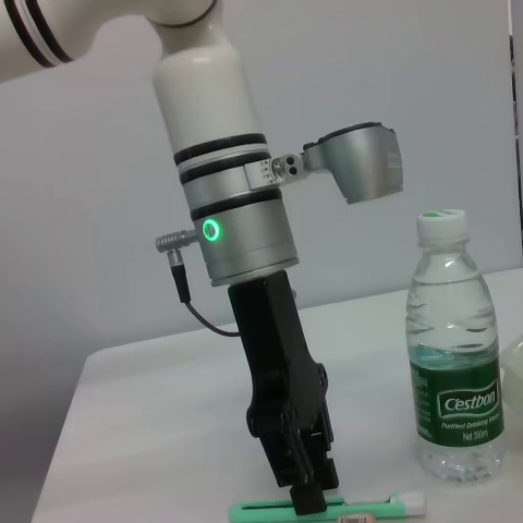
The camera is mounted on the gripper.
(1) State which way the bottle must move sideways for it to be horizontally centred in the photo.
(a) right (b) left
Solution: (b) left
(2) Would a 10 centimetres gap between the fingers be wide enough for the bottle?
(a) Yes (b) No
Solution: (a) Yes
